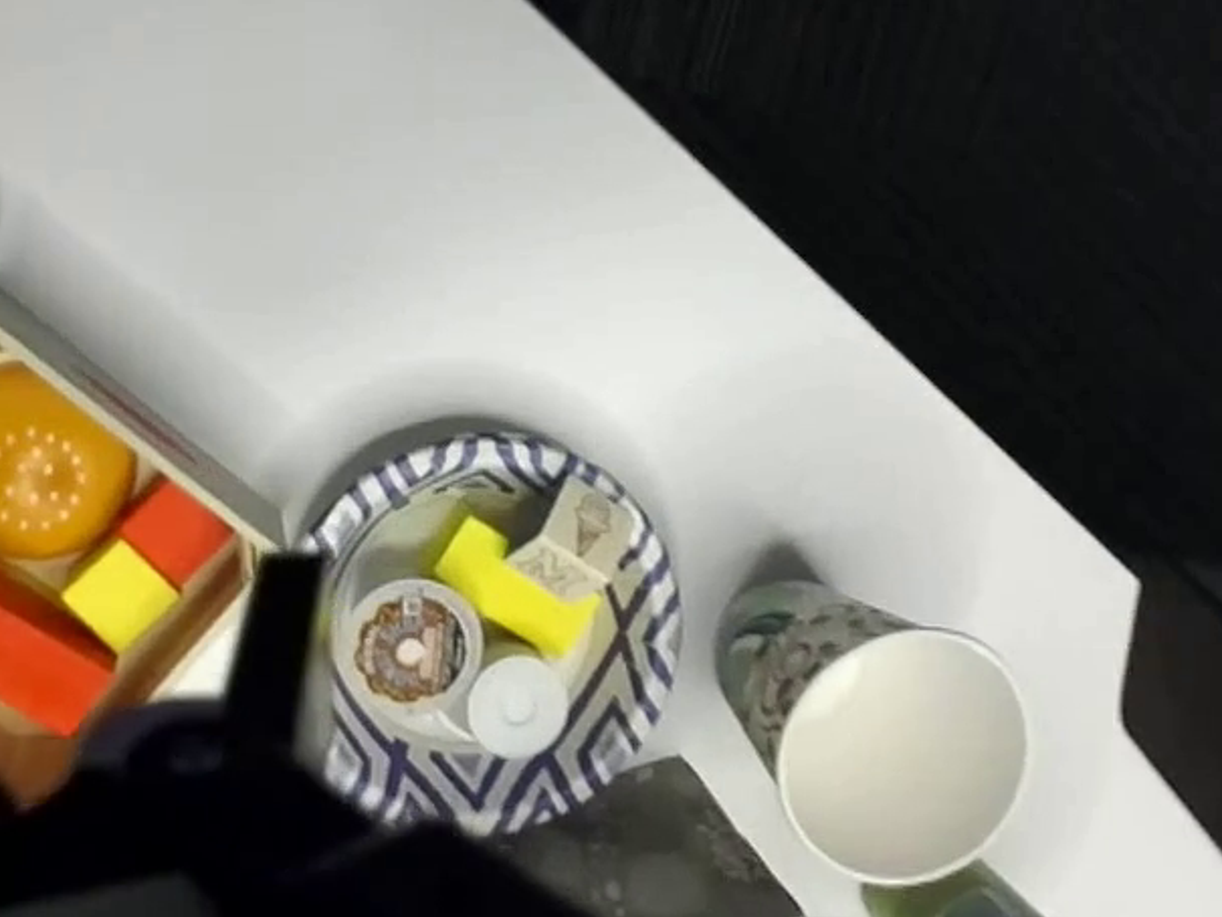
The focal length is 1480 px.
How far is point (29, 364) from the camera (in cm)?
46.3
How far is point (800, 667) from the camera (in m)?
0.51
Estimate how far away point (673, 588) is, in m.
0.55
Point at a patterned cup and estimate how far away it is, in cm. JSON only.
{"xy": [879, 707], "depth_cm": 52.9}
